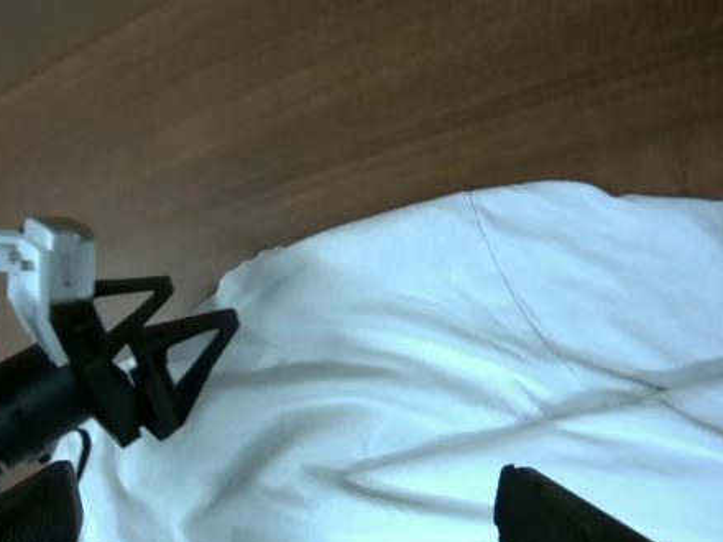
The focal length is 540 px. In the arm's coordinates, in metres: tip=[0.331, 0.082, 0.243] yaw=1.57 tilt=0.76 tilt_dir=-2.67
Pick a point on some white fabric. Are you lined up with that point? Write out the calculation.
White fabric: at (569, 330)
Spot straight below the gripper: (467, 440)
Gap right in the picture ≈ 0.061 m
Gap up in the picture ≈ 0.063 m
Picture right, in the arm's axes = (cos(yaw), sin(yaw)) = (cos(1.57), sin(1.57)) = (0.001, 1.000)
Picture up, in the arm's axes = (-sin(yaw), cos(yaw)) = (-1.000, 0.001)
Move = gap right * picture right + gap up * picture up = 0.061 * (0.001, 1.000) + 0.063 * (-1.000, 0.001) = (-0.063, 0.061) m
Goal = tip + move = (0.331, 0.082) + (-0.063, 0.061) = (0.268, 0.143) m
Distance to move = sqrt((-0.063)^2 + 0.061^2) = 0.088 m
Lined up (within 0.02 m)? 0.088 >= 0.02, so no
